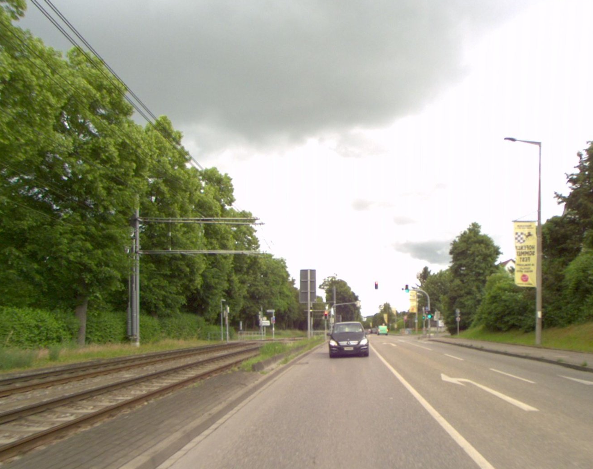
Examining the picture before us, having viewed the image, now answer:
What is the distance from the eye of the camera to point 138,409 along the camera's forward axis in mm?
7894

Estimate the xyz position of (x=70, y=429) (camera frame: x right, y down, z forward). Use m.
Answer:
(-3.73, 3.25, 6.79)

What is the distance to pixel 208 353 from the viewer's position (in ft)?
74.9

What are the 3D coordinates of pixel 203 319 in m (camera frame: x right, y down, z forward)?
(-7.85, 7.43, 35.61)

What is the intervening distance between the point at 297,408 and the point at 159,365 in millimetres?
10954

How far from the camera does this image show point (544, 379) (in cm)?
992

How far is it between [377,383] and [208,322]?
28798mm

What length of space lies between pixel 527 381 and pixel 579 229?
57.0ft

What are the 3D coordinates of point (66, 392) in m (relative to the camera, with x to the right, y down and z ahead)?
(-5.88, 4.10, 10.73)

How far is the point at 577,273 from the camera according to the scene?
19501 mm

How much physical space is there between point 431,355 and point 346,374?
7029 millimetres

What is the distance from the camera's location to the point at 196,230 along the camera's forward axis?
31.5 metres

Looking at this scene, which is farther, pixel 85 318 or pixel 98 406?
pixel 85 318

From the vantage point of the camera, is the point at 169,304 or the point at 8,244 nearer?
the point at 8,244

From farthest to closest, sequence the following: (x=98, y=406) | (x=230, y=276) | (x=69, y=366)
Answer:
(x=230, y=276), (x=69, y=366), (x=98, y=406)

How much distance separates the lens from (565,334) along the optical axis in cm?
2005

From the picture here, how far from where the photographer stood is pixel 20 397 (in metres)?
9.88

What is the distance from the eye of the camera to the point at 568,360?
13.9 meters

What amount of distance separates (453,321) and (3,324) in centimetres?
3959

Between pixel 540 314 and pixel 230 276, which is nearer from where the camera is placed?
pixel 540 314

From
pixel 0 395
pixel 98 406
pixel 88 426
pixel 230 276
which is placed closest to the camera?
pixel 88 426

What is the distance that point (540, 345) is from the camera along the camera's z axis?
19586 mm

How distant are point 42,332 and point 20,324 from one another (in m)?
0.90
